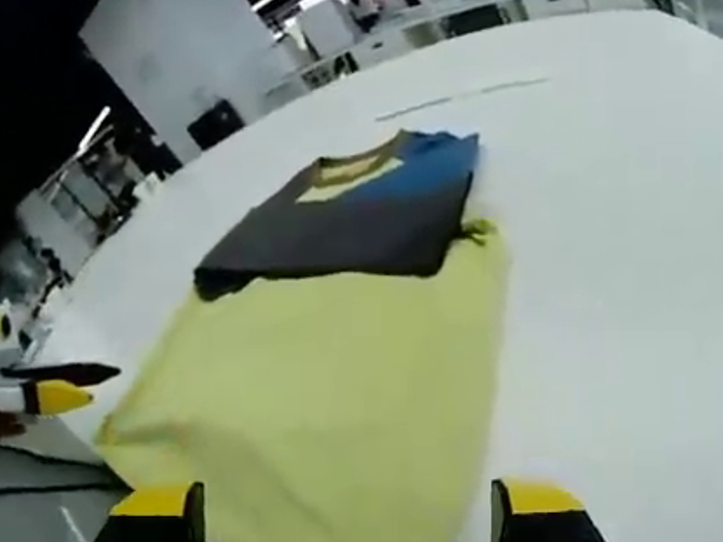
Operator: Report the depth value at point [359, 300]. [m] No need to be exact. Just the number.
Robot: 0.25
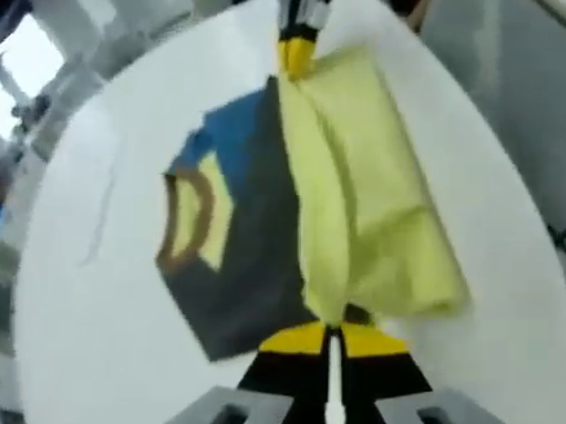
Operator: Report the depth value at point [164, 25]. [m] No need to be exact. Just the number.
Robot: 3.00
